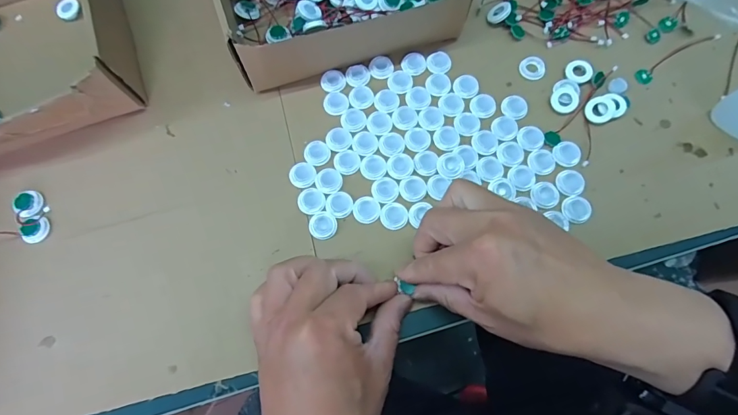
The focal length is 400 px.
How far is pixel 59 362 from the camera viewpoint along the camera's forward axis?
0.31 m

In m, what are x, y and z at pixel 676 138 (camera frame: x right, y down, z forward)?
(0.268, -0.060, 0.354)

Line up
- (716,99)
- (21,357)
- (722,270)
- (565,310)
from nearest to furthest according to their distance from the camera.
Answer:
(565,310) < (21,357) < (716,99) < (722,270)

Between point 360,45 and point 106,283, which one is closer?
point 106,283

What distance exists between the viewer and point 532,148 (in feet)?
1.15

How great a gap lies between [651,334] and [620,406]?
66mm

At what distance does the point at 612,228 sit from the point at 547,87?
13.6 cm

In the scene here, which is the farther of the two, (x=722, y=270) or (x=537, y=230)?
(x=722, y=270)

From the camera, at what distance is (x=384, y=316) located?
293 mm

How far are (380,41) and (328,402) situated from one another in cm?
30.8

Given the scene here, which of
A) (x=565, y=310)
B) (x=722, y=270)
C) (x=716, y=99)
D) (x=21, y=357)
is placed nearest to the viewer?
(x=565, y=310)

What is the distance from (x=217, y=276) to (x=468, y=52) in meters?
0.31

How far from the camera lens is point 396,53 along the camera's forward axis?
15.32 inches

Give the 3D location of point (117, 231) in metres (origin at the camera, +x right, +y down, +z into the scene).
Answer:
(-0.211, 0.020, 0.337)

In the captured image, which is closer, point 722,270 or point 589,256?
point 589,256

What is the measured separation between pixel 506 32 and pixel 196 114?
11.84 inches

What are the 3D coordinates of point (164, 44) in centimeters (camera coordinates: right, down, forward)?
(-19.9, -15.8, 38.9)

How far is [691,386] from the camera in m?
0.23

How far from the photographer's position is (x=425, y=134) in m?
0.36

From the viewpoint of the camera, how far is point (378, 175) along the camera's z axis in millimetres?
345

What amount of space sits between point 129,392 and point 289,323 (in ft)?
0.49

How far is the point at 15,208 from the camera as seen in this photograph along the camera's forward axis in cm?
33.4

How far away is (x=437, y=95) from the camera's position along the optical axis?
36.8 centimetres
